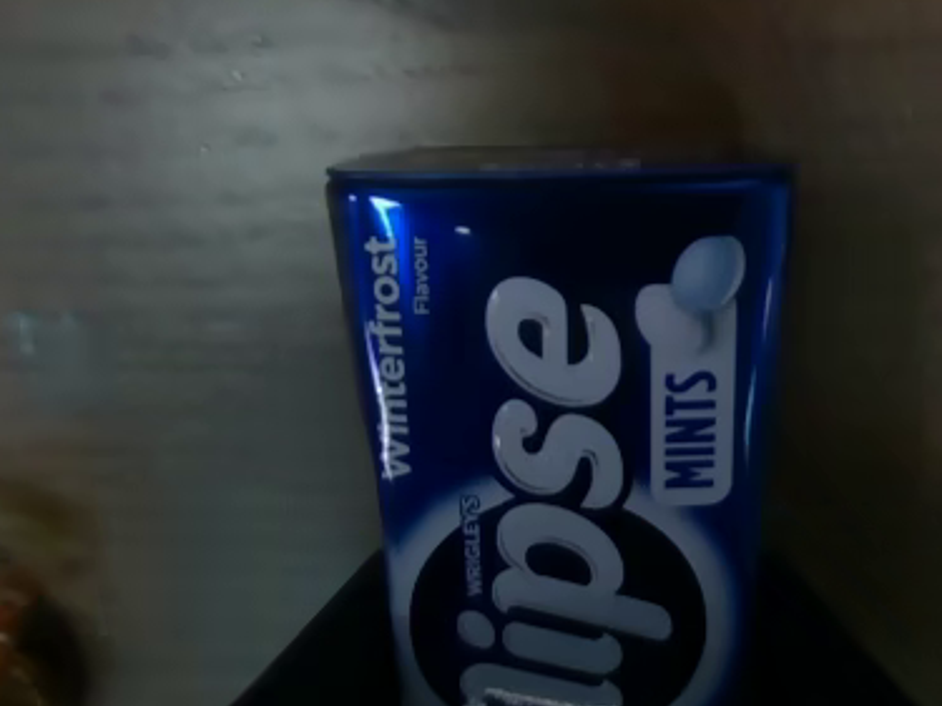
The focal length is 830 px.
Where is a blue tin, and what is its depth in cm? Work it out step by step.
Location: (561, 468)
Opposite edges: (375, 454), (762, 454)
Apparent size = 762 - 375 = 387 px
Actual size ≈ 3.0 cm
Distance from the camera = focal length · actual size / apparent size = 830 · 3.0 / 387 = 6.4 cm
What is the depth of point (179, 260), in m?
0.09
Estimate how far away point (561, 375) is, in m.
0.06
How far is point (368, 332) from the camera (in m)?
0.06
